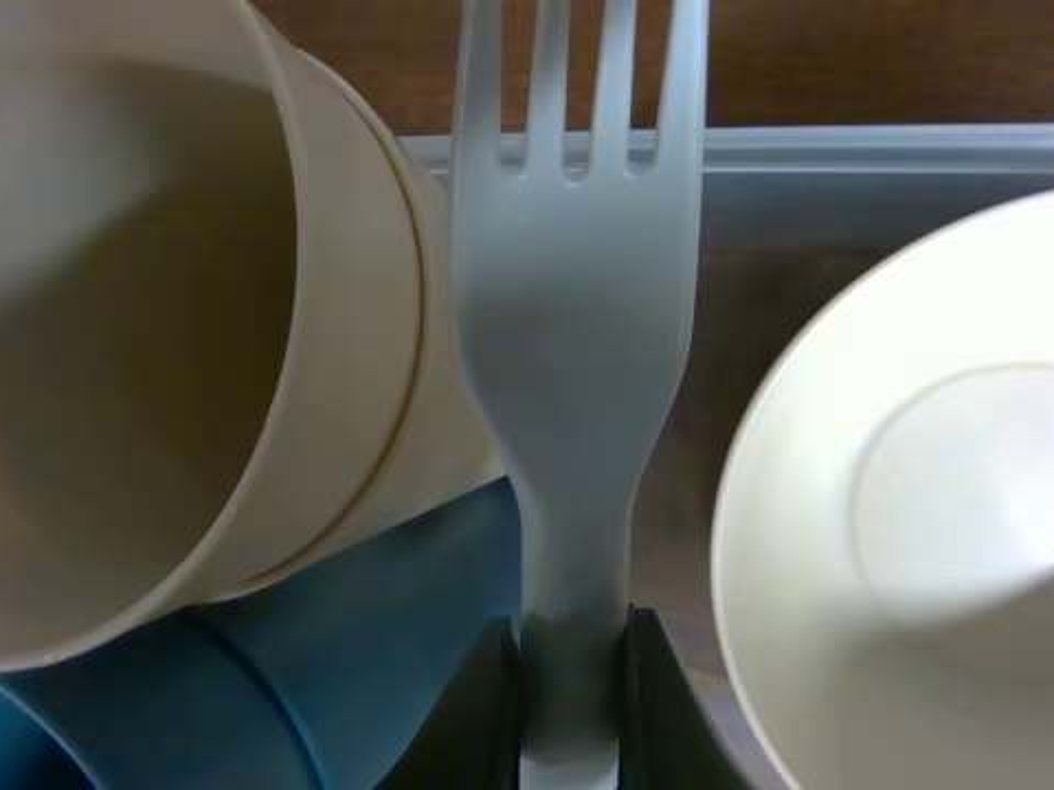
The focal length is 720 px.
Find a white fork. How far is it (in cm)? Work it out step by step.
Position in the image: (576, 249)
Opposite edges: (463, 371), (676, 381)
Apparent size = sqrt((676 - 463)**2 + (381 - 371)**2) = 213 px
Physical size ~ 2.5 cm
Depth = focal length * physical size / apparent size = 720 * 2.5 / 213 = 8.5 cm
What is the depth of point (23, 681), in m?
0.089
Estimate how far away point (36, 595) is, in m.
0.098
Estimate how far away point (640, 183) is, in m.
0.077
